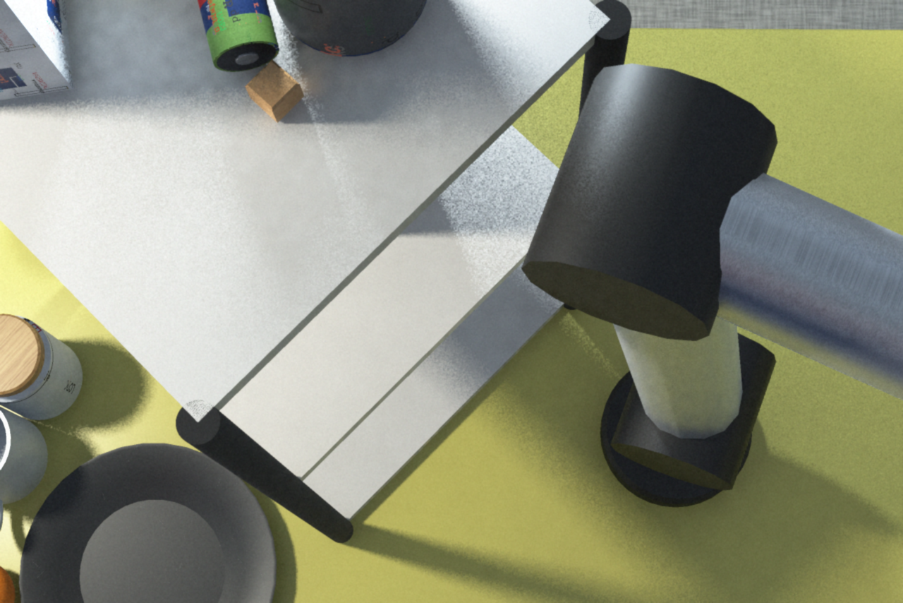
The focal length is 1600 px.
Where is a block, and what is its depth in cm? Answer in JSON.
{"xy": [274, 91], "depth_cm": 77.2}
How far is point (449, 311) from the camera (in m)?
1.072
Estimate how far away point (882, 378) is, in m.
0.762
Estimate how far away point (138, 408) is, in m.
1.387
